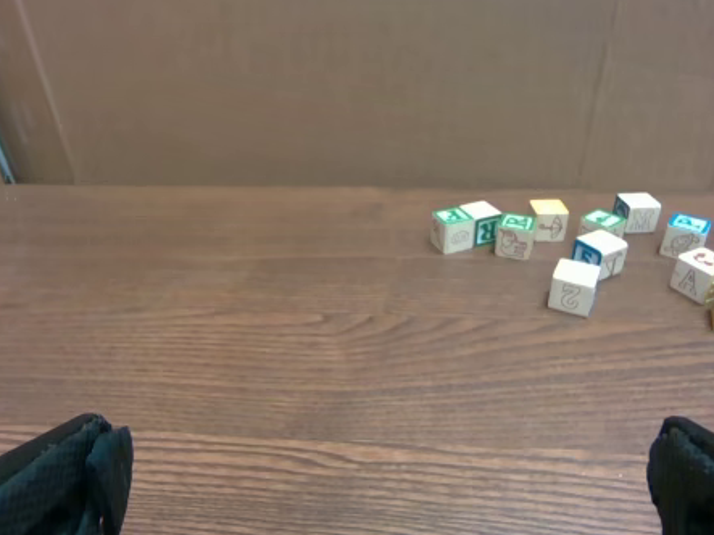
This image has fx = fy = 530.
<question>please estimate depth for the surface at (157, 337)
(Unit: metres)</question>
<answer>~0.392 m.</answer>
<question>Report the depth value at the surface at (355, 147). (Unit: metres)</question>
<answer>~0.609 m.</answer>
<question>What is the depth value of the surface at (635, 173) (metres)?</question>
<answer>~0.580 m.</answer>
